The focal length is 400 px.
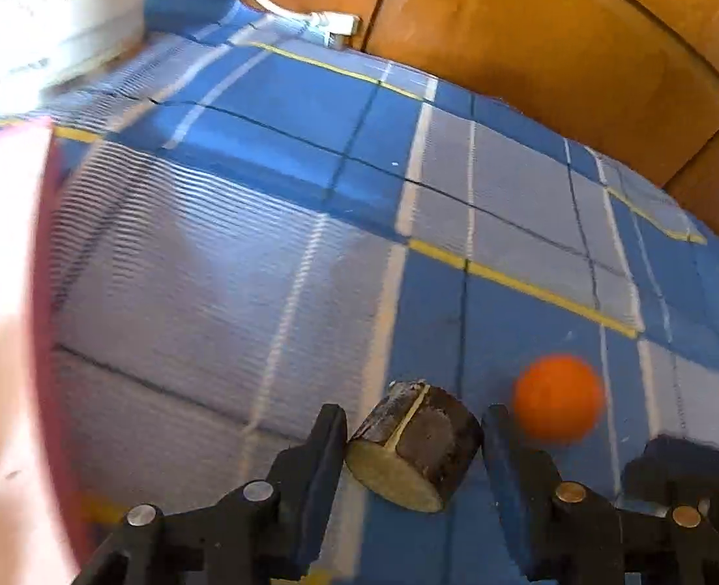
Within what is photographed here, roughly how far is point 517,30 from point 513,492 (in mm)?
376

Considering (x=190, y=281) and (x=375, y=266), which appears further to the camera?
(x=375, y=266)

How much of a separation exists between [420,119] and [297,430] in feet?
0.75

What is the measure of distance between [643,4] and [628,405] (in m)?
0.35

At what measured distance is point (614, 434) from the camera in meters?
0.17

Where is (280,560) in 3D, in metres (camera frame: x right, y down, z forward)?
(-0.017, 0.050, 0.063)

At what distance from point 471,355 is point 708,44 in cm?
40.3

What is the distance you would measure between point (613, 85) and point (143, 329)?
431mm

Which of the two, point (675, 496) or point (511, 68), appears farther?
point (511, 68)

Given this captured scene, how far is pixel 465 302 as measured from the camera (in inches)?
7.50

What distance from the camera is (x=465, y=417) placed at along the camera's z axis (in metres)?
0.11

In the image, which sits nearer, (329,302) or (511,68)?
(329,302)

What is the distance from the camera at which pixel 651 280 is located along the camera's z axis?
256 mm

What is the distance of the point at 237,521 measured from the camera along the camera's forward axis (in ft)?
0.22

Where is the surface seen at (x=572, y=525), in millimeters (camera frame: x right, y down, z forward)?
(40, 46, 60)

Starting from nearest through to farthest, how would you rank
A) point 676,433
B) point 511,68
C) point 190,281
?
point 190,281 < point 676,433 < point 511,68

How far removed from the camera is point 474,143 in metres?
0.27

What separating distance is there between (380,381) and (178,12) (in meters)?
0.39

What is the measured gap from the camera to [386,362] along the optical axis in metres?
0.16

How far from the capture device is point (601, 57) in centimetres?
28.4

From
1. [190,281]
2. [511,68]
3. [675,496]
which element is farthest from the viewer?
[511,68]

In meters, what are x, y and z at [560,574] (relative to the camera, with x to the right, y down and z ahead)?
(0.036, 0.054, 0.055)

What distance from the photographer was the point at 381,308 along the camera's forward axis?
0.573 ft
